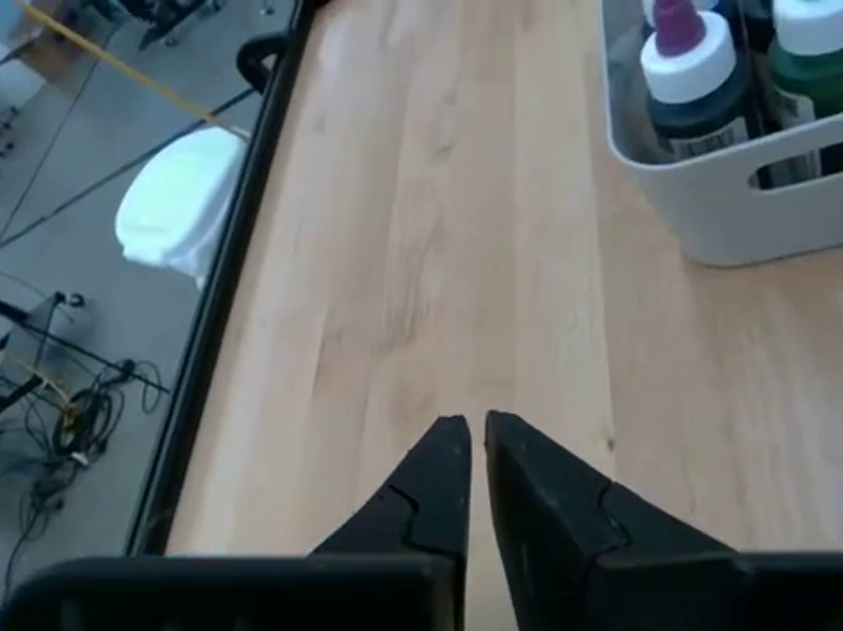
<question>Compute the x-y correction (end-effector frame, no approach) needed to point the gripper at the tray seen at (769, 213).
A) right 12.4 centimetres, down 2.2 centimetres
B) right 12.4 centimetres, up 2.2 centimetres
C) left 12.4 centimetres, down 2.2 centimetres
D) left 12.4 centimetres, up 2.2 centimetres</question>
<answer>B</answer>
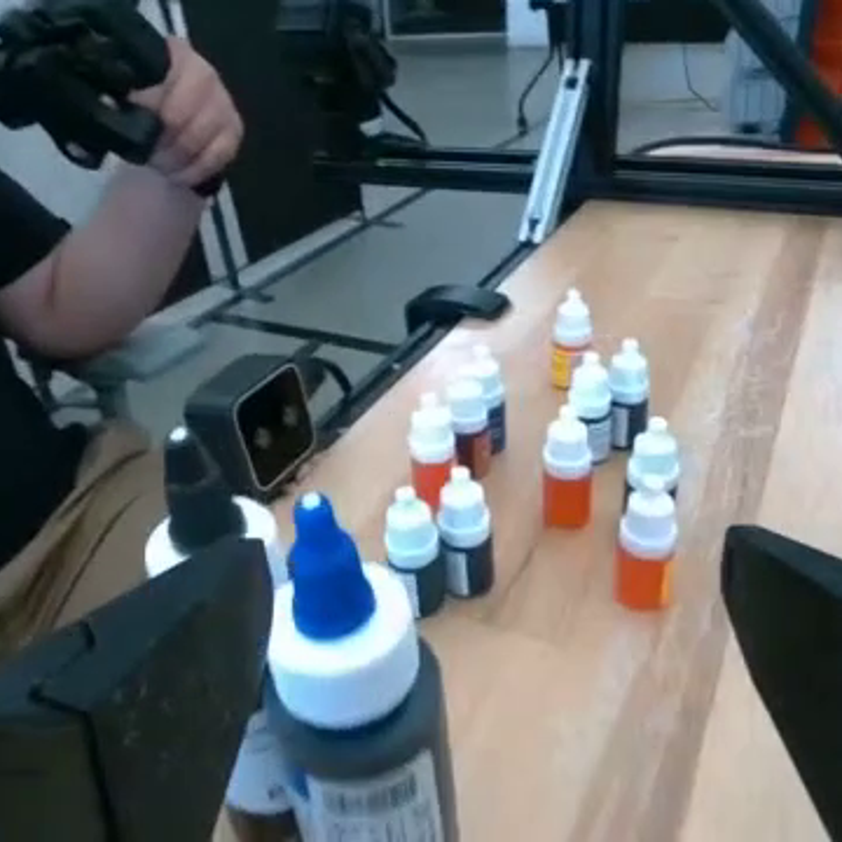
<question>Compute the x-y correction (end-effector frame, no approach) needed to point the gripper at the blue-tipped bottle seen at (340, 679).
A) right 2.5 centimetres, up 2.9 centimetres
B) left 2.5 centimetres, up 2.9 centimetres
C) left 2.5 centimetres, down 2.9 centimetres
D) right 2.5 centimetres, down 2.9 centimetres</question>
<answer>C</answer>
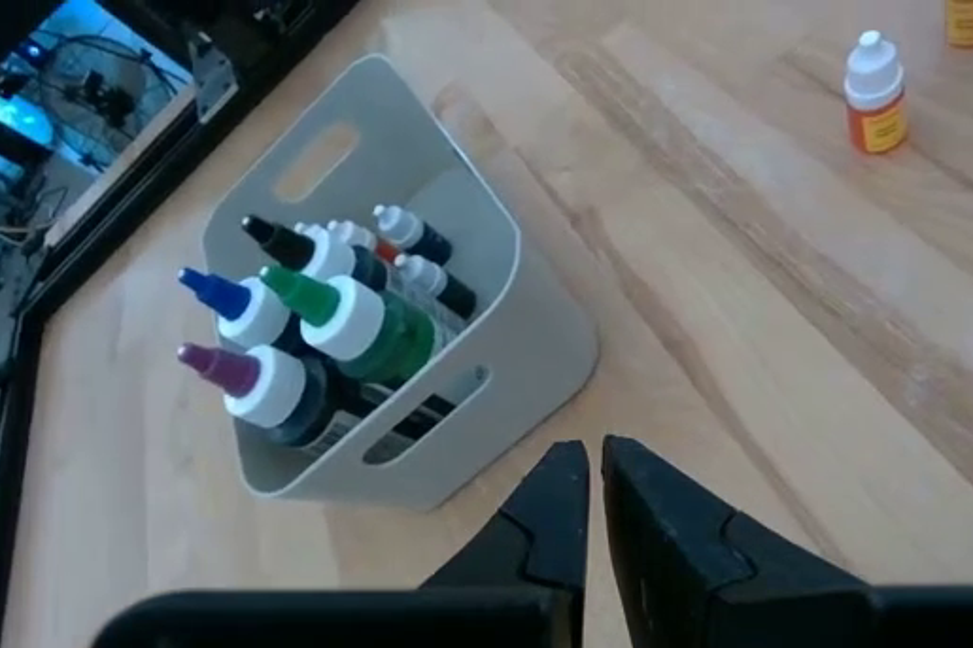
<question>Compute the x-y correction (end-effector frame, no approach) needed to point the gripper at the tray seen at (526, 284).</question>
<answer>Left 1.2 centimetres, up 0.4 centimetres.</answer>
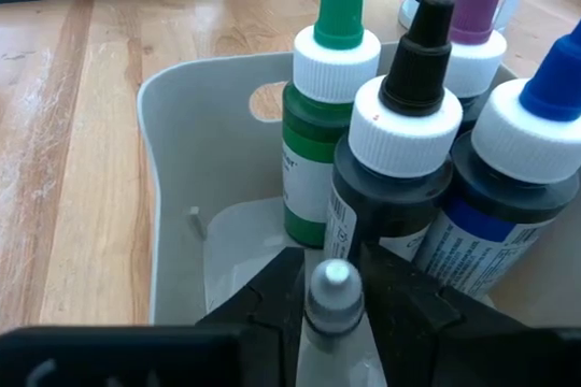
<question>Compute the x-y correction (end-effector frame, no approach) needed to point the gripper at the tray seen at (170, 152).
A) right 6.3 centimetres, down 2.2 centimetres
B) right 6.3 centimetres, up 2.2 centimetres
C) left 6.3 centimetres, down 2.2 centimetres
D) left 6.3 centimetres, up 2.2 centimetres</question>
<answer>D</answer>
